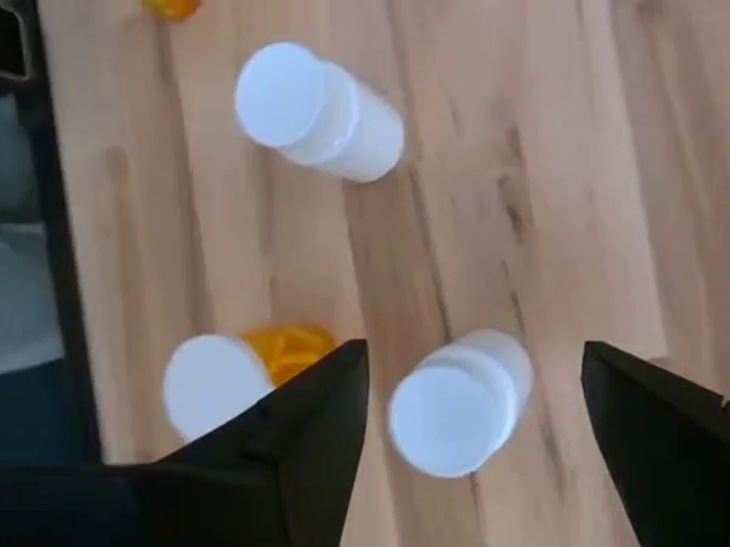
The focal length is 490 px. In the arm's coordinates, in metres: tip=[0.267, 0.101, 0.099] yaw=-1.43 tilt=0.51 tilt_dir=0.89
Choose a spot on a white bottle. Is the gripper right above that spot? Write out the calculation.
White bottle: pixel (458, 403)
Where the gripper would land: (548, 319)
Gap right in the image ≈ -0.018 m
Gap up in the image ≈ -0.022 m
Image right, in the arm's axes = (cos(yaw), sin(yaw)) = (cos(-1.43), sin(-1.43)) = (0.140, -0.990)
Image up, in the arm's axes = (-sin(yaw), cos(yaw)) = (0.990, 0.140)
Move = gap right * image right + gap up * image up = -0.018 * (0.140, -0.990) + (-0.022) * (0.990, 0.140) = (-0.024, 0.015) m
New position = tip + move = (0.267, 0.101) + (-0.024, 0.015) = (0.243, 0.116) m
Length of the move = sqrt((-0.024)^2 + 0.015^2) = 0.028 m
Lined up (within 0.02 m)? 0.028 >= 0.02, so no
